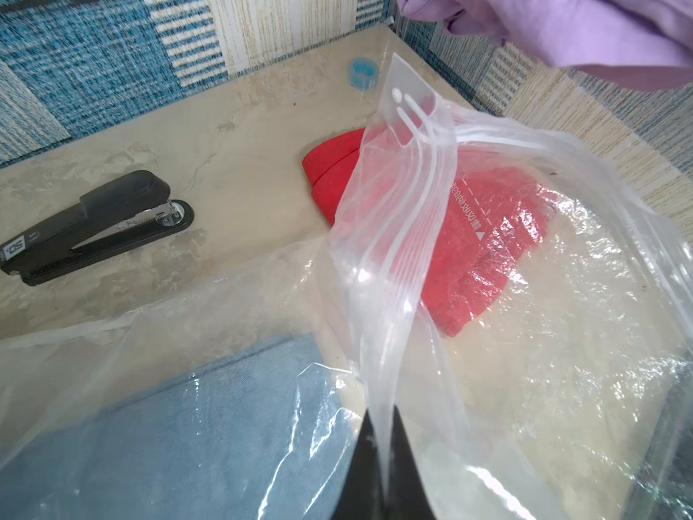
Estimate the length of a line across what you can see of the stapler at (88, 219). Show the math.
Physical size ≈ 6.6 cm
Edge pixels: (80, 196), (104, 259)
Size in pixels = √((104 - 80)² + (259 - 196)²) = 67 px
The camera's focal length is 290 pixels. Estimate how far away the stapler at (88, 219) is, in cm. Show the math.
Distance = focal length · physical size / size in pixels = 290 · 6.6 / 67 = 28.6 cm
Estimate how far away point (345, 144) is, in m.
0.385
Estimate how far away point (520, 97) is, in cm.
51.5
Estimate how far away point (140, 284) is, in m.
0.306
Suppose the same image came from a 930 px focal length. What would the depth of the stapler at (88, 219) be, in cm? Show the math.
Distance = focal length · physical size / size in pixels = 930 · 6.6 / 67 = 91.6 cm
